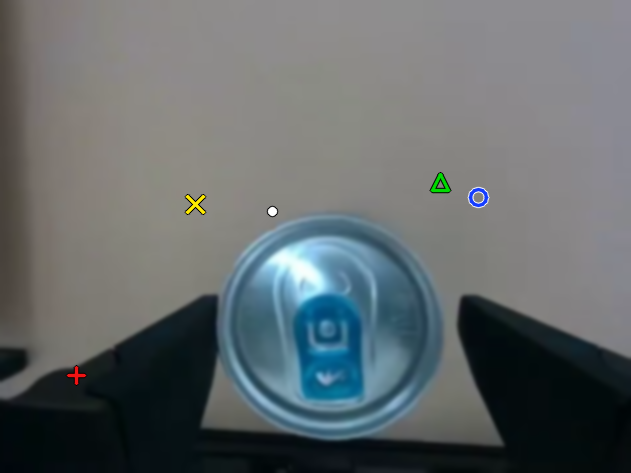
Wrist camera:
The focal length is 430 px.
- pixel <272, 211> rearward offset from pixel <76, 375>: 0.167 m.
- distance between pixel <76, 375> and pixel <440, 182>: 0.205 m.
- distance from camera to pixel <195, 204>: 0.232 m.
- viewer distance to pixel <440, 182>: 0.233 m.
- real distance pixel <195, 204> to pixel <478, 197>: 0.154 m.
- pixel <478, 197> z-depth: 0.233 m.
